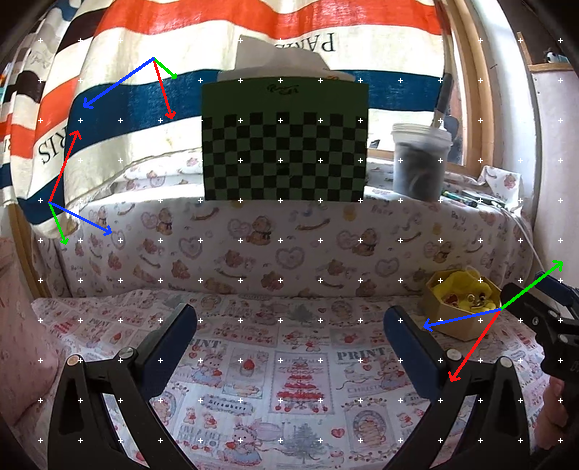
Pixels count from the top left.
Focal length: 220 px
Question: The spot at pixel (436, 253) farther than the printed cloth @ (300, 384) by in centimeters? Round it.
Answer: 10 cm

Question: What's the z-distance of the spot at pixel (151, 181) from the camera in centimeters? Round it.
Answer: 35 cm

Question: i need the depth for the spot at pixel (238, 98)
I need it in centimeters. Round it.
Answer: 19 cm

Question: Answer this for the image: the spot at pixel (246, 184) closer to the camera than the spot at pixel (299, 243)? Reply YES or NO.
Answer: YES

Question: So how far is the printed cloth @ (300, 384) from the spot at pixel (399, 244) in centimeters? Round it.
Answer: 21 cm

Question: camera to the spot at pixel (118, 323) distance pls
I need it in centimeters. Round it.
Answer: 22 cm

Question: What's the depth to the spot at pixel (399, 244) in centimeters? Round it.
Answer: 27 cm

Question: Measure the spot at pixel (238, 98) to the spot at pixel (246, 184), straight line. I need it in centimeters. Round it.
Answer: 9 cm

